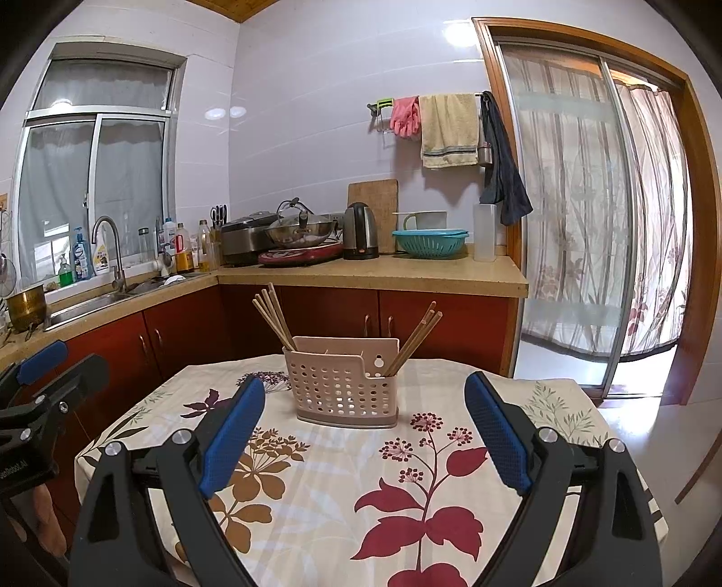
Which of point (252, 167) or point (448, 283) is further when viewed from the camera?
point (252, 167)

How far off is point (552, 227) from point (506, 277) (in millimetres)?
800

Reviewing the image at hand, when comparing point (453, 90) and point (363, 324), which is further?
point (453, 90)

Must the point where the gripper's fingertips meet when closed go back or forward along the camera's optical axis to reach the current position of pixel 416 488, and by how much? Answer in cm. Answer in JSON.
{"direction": "forward", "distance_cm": 18.0}

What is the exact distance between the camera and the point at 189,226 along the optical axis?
1.305 meters

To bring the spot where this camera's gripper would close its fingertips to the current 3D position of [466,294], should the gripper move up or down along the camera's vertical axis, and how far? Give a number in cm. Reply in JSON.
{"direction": "up", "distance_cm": 6.2}

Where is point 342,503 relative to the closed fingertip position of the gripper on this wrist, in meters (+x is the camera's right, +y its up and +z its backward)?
(-0.029, -0.221, -0.161)

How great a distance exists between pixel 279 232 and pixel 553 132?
4.792 ft

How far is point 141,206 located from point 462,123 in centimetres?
180.7

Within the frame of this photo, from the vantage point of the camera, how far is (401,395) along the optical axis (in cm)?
53.1

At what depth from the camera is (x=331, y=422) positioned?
0.453 meters

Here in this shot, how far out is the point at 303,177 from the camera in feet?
4.548

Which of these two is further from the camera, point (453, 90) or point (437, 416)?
point (453, 90)

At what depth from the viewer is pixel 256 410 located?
0.102 metres

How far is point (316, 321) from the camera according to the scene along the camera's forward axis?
2.941 ft

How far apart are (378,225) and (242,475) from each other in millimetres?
1117

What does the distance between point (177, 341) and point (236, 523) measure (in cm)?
84.5

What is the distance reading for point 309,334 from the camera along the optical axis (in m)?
0.928

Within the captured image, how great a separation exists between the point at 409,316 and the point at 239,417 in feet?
2.271

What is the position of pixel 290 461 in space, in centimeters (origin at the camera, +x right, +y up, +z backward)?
(-11.3, -24.1, -36.7)

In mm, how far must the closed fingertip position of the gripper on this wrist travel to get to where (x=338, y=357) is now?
282

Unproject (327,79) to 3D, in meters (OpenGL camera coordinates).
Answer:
(-0.202, 1.254, -1.155)

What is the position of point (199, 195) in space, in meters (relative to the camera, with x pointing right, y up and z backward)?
(-1.042, 0.692, -1.432)

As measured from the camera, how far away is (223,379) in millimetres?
602

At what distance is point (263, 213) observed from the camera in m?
1.301

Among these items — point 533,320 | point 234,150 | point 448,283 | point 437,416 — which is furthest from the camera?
point 234,150

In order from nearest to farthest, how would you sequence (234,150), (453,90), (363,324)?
(363,324) < (453,90) < (234,150)
